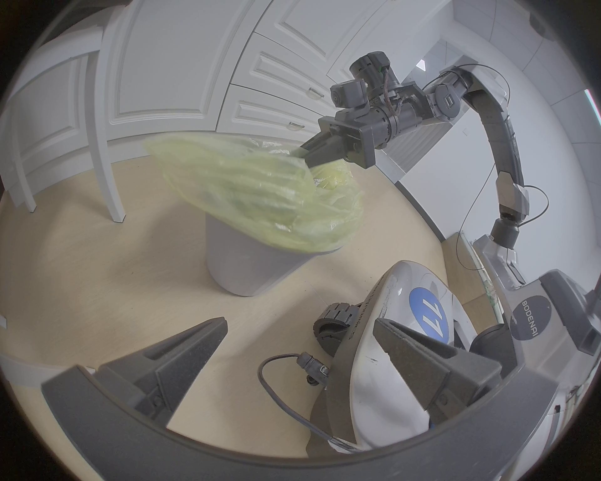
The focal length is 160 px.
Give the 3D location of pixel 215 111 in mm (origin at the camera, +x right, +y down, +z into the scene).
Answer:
(-285, -436, 417)

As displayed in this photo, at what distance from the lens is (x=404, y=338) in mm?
60

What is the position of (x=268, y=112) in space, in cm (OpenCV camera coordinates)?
(-13.2, -52.3, 54.8)

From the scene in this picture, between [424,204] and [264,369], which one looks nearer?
[264,369]

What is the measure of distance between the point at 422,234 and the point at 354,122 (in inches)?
68.76

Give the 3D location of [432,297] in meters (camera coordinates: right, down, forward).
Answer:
(0.217, 0.094, 0.213)

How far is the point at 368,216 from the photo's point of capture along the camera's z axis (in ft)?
2.958

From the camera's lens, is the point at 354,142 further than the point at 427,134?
No

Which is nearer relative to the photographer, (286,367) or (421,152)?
(286,367)

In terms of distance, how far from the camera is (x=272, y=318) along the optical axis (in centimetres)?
32.9

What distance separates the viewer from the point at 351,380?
0.125 metres

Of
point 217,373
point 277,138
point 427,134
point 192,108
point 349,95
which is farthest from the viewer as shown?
point 427,134

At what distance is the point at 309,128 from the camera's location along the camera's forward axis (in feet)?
2.557

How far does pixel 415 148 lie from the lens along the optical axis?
4.207 m

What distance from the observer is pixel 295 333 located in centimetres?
33.3

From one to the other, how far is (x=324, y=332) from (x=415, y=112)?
0.414 metres

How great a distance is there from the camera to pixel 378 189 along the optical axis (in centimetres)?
142.0

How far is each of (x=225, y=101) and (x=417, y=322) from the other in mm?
736

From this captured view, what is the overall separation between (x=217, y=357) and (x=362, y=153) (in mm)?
383

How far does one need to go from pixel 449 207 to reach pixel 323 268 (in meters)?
2.355

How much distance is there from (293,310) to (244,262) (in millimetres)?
219

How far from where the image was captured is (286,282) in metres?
0.400

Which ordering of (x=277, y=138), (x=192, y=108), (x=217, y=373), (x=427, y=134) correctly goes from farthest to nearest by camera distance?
1. (x=427, y=134)
2. (x=277, y=138)
3. (x=192, y=108)
4. (x=217, y=373)
